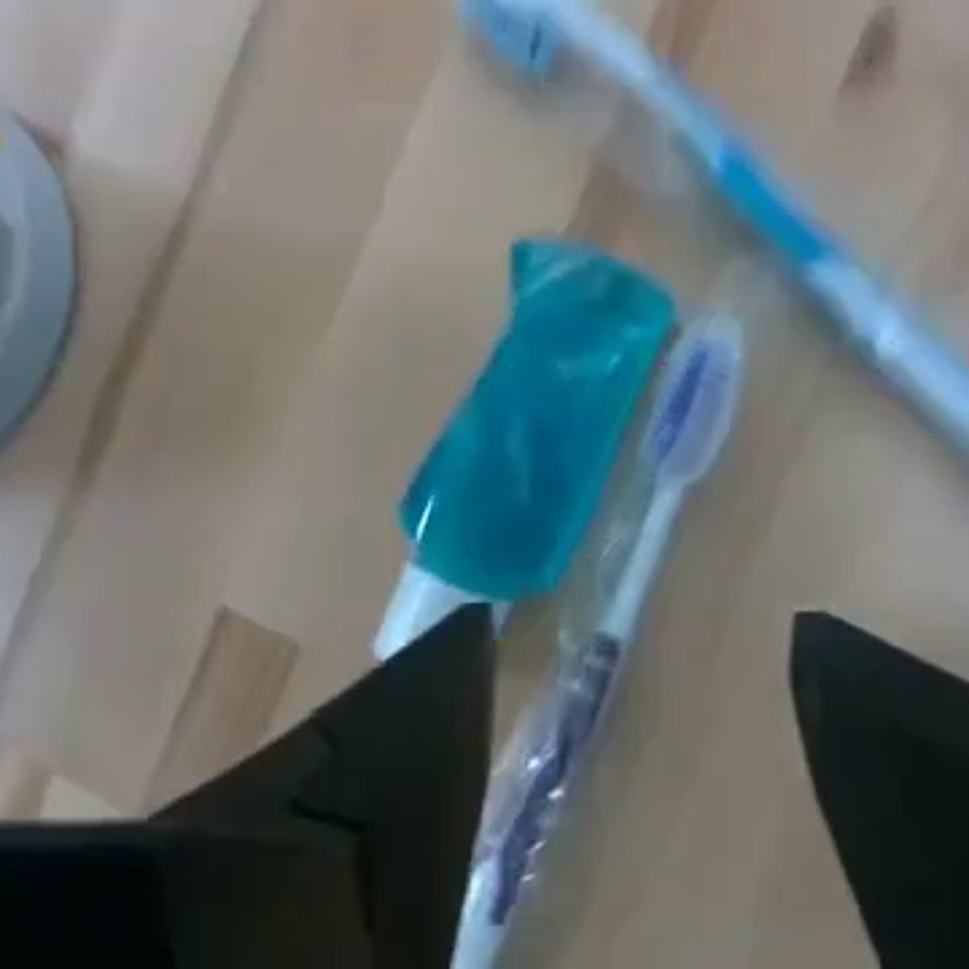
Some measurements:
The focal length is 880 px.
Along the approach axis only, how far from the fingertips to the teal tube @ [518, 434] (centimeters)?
6.4
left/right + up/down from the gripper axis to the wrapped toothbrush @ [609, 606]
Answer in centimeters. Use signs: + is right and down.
-0.1, 2.7
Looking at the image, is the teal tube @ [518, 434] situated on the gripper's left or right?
left
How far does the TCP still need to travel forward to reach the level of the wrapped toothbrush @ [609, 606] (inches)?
2.4
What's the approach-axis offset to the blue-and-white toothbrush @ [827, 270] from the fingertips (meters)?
0.077
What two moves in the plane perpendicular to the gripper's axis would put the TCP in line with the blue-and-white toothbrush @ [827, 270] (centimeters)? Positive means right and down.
4.1, -3.8
